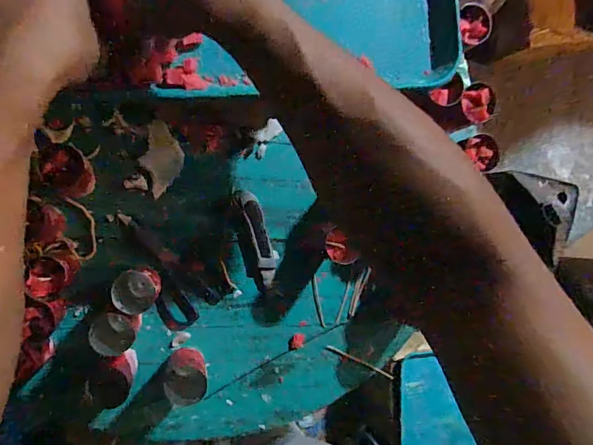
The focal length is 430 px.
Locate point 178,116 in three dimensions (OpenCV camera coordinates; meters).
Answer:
(-0.165, -0.146, 0.591)

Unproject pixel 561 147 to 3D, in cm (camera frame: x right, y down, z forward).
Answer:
(91.5, -25.5, 165.1)

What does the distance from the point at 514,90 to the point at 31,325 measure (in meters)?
1.716

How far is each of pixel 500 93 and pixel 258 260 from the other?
1.395 m

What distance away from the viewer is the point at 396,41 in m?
0.452

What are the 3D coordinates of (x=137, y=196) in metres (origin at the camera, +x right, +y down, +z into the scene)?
(-0.224, -0.036, 0.585)

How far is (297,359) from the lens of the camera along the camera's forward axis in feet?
2.121

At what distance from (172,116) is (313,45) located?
365mm

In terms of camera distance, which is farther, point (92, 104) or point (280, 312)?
point (280, 312)

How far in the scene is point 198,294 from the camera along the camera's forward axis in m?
0.604

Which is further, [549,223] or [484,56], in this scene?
[484,56]

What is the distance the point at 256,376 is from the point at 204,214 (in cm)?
25.5

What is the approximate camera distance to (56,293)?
1.582ft

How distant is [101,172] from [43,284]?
0.569ft

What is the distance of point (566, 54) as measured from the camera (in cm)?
163.3

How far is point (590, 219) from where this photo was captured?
173.9 centimetres

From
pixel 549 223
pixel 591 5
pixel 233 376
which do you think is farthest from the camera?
pixel 591 5

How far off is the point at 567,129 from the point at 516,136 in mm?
159

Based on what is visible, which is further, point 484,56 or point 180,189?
point 484,56

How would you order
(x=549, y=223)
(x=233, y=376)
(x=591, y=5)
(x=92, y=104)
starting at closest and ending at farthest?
(x=92, y=104)
(x=233, y=376)
(x=549, y=223)
(x=591, y=5)

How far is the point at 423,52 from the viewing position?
1.516 ft

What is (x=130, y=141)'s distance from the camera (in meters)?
0.579

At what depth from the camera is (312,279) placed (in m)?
0.649
